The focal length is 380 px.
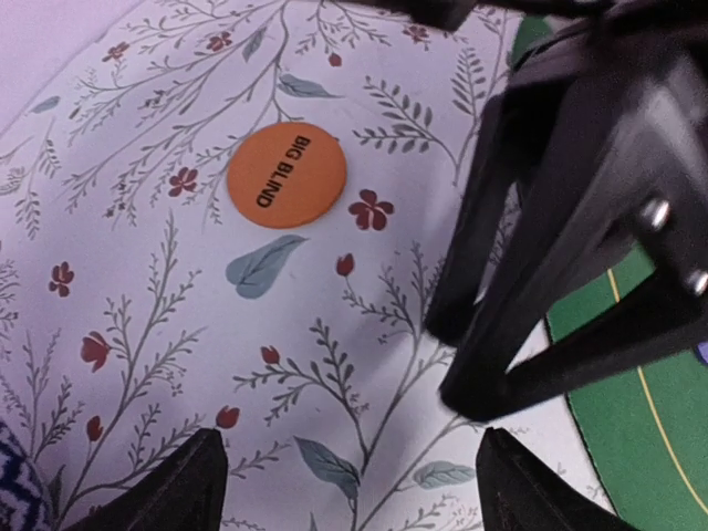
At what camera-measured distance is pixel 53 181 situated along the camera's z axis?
153mm

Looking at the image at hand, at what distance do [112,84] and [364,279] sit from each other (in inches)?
7.13

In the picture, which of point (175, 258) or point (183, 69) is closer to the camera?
point (175, 258)

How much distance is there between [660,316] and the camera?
0.064m

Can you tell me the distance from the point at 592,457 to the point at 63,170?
27.4cm

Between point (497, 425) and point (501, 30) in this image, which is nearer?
point (497, 425)

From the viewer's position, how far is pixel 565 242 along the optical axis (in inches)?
2.27

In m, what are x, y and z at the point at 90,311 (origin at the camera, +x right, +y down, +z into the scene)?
(-0.110, 0.021, 0.132)

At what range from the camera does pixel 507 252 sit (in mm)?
72

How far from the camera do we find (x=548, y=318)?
126mm

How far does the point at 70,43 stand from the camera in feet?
0.572

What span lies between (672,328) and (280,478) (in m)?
0.124

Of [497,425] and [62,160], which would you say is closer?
[497,425]

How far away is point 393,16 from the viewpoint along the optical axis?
6.96 inches

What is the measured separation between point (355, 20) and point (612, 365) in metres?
0.195

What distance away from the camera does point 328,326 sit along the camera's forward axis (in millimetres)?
130

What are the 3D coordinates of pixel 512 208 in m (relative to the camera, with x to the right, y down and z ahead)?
(0.065, -0.021, 0.141)
